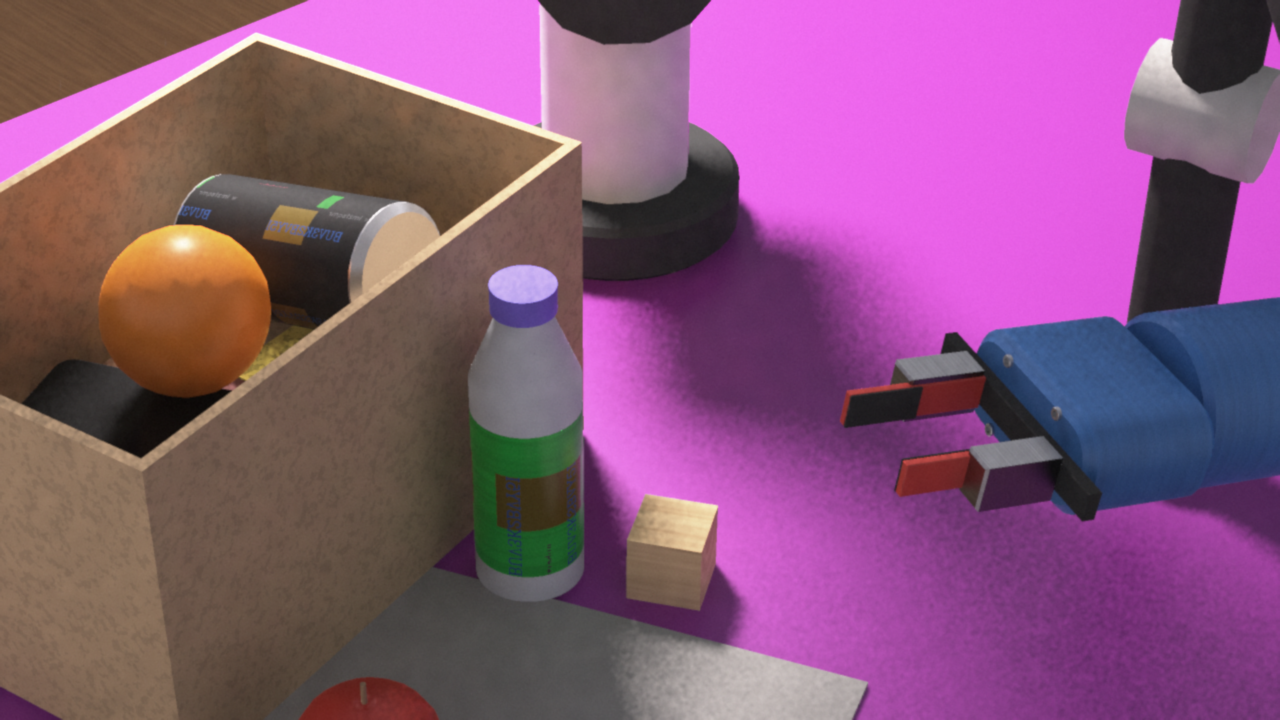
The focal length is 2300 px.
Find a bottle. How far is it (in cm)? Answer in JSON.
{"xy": [526, 443], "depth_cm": 102.2}
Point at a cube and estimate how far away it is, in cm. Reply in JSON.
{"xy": [671, 551], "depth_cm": 105.9}
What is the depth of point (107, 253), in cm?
112.2
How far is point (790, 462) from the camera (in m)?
1.167
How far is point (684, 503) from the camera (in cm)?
108.4
